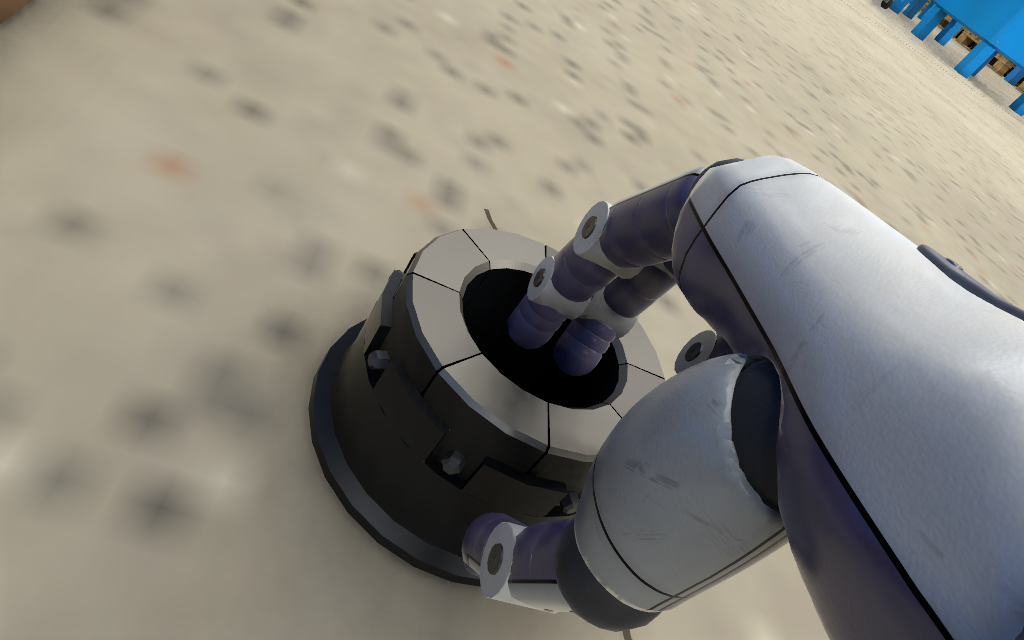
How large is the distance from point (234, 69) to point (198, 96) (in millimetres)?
36

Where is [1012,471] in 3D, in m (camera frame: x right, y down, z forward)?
(0.047, 0.014, 0.065)

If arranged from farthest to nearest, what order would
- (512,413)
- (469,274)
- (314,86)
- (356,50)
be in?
(356,50) > (314,86) > (469,274) > (512,413)

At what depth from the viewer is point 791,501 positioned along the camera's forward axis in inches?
3.30

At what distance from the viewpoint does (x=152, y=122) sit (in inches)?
11.08

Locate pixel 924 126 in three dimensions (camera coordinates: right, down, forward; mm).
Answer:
(865, -406, 1440)

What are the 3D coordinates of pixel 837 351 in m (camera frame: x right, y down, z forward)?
(0.040, 0.004, 0.085)

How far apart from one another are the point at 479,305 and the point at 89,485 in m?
0.126

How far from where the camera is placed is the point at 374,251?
296 mm

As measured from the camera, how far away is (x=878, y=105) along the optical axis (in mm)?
1317

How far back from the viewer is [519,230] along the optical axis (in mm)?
366

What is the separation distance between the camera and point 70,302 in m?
0.209

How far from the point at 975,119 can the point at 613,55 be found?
6.627 feet

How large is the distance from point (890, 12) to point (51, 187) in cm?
497.2

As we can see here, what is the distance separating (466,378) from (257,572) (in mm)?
76

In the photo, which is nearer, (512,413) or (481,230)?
(512,413)

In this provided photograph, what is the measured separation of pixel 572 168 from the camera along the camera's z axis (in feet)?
1.477

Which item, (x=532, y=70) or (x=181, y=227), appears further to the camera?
(x=532, y=70)

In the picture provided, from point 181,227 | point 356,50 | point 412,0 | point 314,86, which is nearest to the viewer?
point 181,227

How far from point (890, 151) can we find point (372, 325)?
42.64 inches

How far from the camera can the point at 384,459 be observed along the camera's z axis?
0.656 ft

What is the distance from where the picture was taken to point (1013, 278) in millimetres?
880
